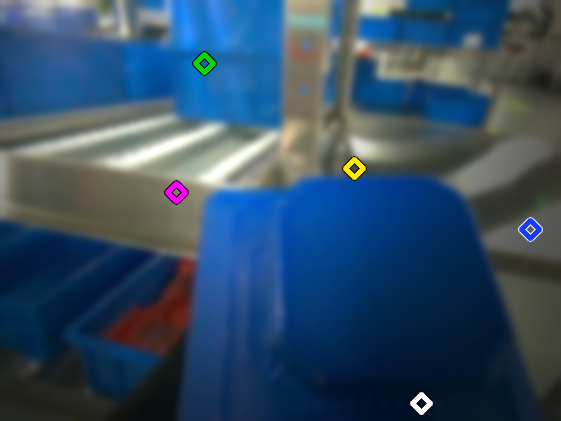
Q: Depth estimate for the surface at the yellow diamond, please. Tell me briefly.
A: About 76.8 cm from the camera.
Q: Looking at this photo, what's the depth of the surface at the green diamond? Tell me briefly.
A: Roughly 82.3 cm from the viewpoint.
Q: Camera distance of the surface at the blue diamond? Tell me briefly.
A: Roughly 58.7 cm from the viewpoint.
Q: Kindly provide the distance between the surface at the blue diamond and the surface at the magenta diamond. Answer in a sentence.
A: That's roughly 56.4 cm.
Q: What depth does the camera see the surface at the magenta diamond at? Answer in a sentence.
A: I'd say 40.2 cm.
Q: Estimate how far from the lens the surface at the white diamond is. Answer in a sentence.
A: I'd estimate 5.6 cm.
